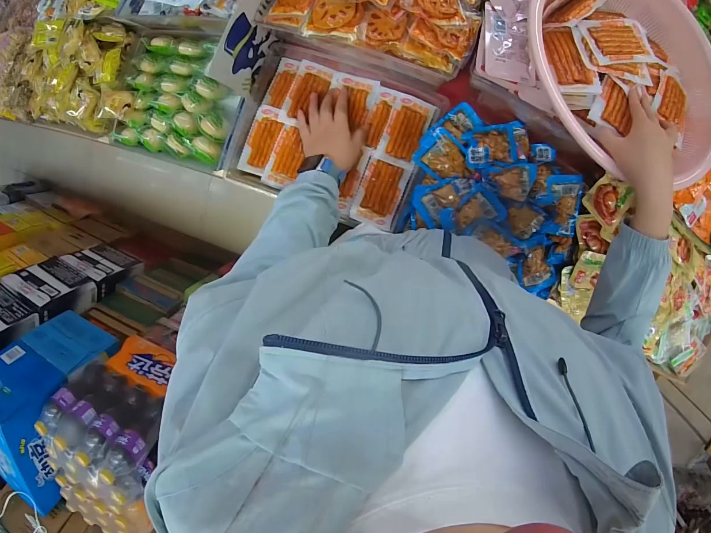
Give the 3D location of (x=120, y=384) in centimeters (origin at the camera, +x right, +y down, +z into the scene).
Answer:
(-51.2, 24.5, 61.6)

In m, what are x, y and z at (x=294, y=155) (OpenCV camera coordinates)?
(-0.100, -0.184, 0.566)

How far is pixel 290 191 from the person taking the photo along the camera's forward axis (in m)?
0.49

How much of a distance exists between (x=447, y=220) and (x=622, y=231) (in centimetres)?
26.5

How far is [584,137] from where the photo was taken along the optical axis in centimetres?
32.2

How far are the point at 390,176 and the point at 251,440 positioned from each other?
0.49 m

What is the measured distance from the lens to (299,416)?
0.541ft

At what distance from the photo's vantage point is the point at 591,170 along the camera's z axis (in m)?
0.53

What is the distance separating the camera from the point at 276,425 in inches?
6.44

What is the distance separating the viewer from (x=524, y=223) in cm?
51.0

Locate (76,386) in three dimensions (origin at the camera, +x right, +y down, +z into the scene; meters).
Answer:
(-0.597, 0.241, 0.549)

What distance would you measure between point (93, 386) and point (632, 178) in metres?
0.97

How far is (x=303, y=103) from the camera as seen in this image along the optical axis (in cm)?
54.9

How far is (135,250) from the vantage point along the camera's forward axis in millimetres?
1270

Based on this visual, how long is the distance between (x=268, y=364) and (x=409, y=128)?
48.1 cm

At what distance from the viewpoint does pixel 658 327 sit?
20.75 inches
